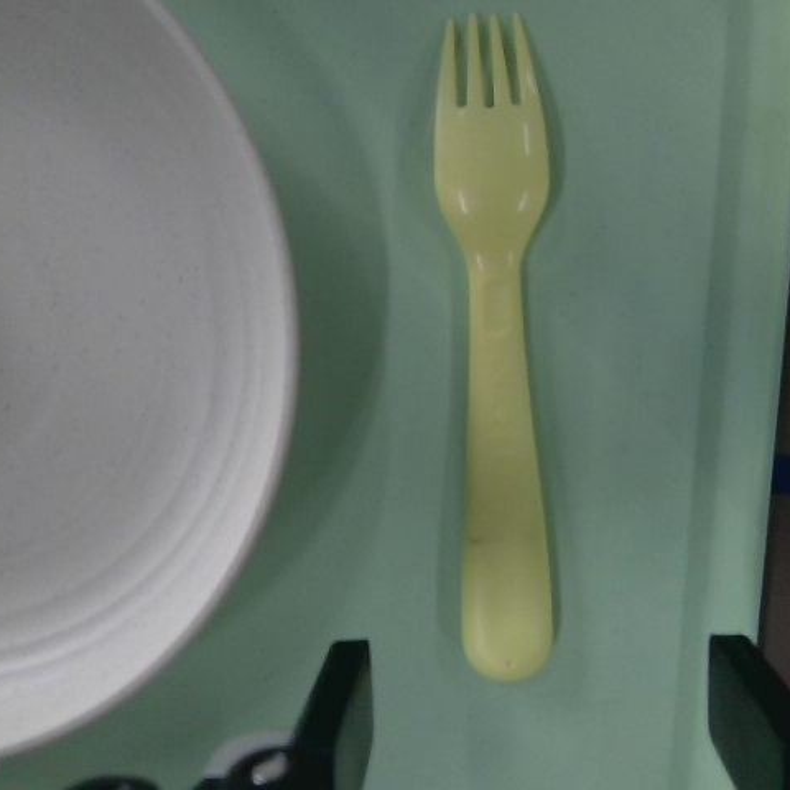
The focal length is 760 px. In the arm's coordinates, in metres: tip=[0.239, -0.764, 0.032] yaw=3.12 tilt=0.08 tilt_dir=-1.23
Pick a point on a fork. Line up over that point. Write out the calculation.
Fork: at (489, 144)
Going straight down, the gripper lands at: (534, 642)
Error right in the picture ~ -0.008 m
Error up in the picture ~ 0.114 m
Picture right, in the arm's axes = (cos(yaw), sin(yaw)) = (cos(3.12), sin(3.12)) = (-1.000, 0.022)
Picture up, in the arm's axes = (-sin(yaw), cos(yaw)) = (-0.022, -1.000)
Move = error right * picture right + error up * picture up = -0.008 * (-1.000, 0.022) + 0.114 * (-0.022, -1.000) = (0.005, -0.114) m
New position = tip + move = (0.239, -0.764) + (0.005, -0.114) = (0.244, -0.878) m
Distance to move = sqrt(0.005**2 + (-0.114)**2) = 0.114 m
Lined up already (within 0.02 m)? 0.114 >= 0.02, so no
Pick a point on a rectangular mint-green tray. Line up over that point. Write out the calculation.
Rectangular mint-green tray: at (662, 250)
Going straight down, the gripper lands at: (534, 642)
Error right in the picture ~ 0.030 m
Error up in the picture ~ 0.091 m
Picture right, in the arm's axes = (cos(yaw), sin(yaw)) = (cos(3.12), sin(3.12)) = (-1.000, 0.022)
Picture up, in the arm's axes = (-sin(yaw), cos(yaw)) = (-0.022, -1.000)
Move = error right * picture right + error up * picture up = 0.030 * (-1.000, 0.022) + 0.091 * (-0.022, -1.000) = (-0.032, -0.090) m
New position = tip + move = (0.239, -0.764) + (-0.032, -0.090) = (0.207, -0.854) m
Distance to move = sqrt((-0.032)**2 + (-0.090)**2) = 0.096 m
Lined up already (within 0.02 m)? 0.096 >= 0.02, so no
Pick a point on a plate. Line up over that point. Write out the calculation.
Plate: at (124, 287)
Going straight down, the gripper lands at: (534, 642)
Error right in the picture ~ -0.091 m
Error up in the picture ~ 0.084 m
Picture right, in the arm's axes = (cos(yaw), sin(yaw)) = (cos(3.12), sin(3.12)) = (-1.000, 0.022)
Picture up, in the arm's axes = (-sin(yaw), cos(yaw)) = (-0.022, -1.000)
Move = error right * picture right + error up * picture up = -0.091 * (-1.000, 0.022) + 0.084 * (-0.022, -1.000) = (0.089, -0.086) m
New position = tip + move = (0.239, -0.764) + (0.089, -0.086) = (0.328, -0.850) m
Distance to move = sqrt(0.089**2 + (-0.086)**2) = 0.124 m
Lined up already (within 0.02 m)? 0.124 >= 0.02, so no
